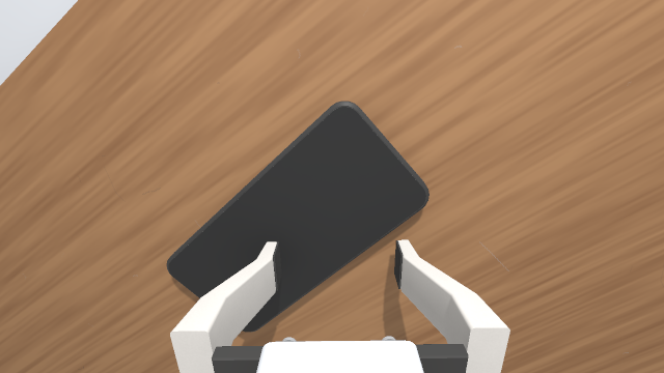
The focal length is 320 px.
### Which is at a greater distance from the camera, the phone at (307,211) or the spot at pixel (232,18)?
Between the phone at (307,211) and the spot at pixel (232,18), the one lying at greater depth is the phone at (307,211).

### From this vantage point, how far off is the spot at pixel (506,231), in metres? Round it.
Relative to the camera, the spot at pixel (506,231) sits at a depth of 0.18 metres.

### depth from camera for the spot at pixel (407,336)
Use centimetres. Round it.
The depth of the spot at pixel (407,336) is 21 centimetres.

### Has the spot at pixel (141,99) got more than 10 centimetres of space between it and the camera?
yes

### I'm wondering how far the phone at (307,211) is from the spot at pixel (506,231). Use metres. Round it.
The Euclidean distance from the spot at pixel (506,231) to the phone at (307,211) measures 0.11 metres.

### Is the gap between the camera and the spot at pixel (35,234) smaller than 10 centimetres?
no

